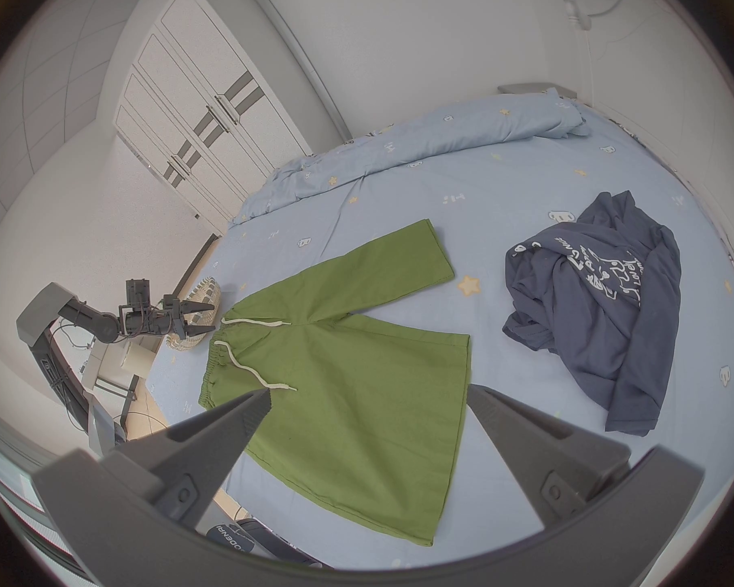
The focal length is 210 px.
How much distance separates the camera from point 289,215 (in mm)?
754

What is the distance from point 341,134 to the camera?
1400 mm

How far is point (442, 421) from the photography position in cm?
21.8

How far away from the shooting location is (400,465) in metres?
0.207

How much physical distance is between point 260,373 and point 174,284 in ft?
11.211

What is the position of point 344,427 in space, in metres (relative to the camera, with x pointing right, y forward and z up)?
(-0.030, 0.253, -0.180)

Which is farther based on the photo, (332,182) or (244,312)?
(332,182)

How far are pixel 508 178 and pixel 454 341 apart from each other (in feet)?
1.350

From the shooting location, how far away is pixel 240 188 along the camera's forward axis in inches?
55.92

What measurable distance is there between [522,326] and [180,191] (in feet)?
8.438

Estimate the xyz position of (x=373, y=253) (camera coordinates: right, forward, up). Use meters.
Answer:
(0.012, 0.405, 0.077)

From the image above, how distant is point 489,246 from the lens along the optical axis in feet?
1.060

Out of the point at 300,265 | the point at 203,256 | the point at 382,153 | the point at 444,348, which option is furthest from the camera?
the point at 203,256

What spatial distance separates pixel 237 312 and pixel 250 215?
0.750m

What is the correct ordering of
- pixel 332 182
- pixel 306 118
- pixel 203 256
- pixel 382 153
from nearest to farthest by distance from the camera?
pixel 382 153, pixel 332 182, pixel 306 118, pixel 203 256

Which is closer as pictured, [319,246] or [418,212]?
[418,212]

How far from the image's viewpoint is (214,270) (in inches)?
32.53

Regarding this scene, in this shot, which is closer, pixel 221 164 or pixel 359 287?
pixel 359 287

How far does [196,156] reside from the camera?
3.794 feet

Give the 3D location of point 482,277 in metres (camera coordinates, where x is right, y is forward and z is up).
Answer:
(0.179, 0.301, 0.024)

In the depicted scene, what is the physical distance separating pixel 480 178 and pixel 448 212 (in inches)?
6.00

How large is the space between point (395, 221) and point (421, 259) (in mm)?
156

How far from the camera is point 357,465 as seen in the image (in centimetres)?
21.8
